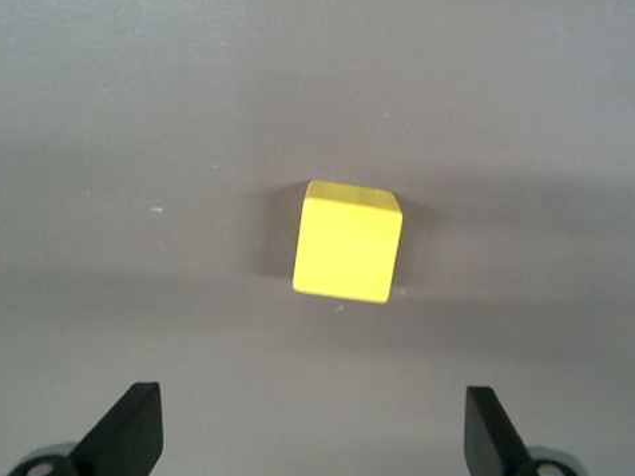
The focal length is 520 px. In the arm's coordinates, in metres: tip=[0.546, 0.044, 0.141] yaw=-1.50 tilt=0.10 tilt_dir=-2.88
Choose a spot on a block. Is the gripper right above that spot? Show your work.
Block: at (346, 242)
Where the gripper would land: (324, 286)
Error right in the image: about 0.011 m
Error up in the image: about 0.023 m
Image right, in the arm's axes = (cos(yaw), sin(yaw)) = (cos(-1.50), sin(-1.50)) = (0.071, -0.997)
Image up, in the arm's axes = (-sin(yaw), cos(yaw)) = (0.997, 0.071)
Move = error right * image right + error up * image up = 0.011 * (0.071, -0.997) + 0.023 * (0.997, 0.071) = (0.024, -0.009) m
New position = tip + move = (0.546, 0.044) + (0.024, -0.009) = (0.570, 0.035) m
Distance to move = sqrt(0.024^2 + (-0.009)^2) = 0.026 m
Lined up (within 0.02 m)? 0.026 >= 0.02, so no
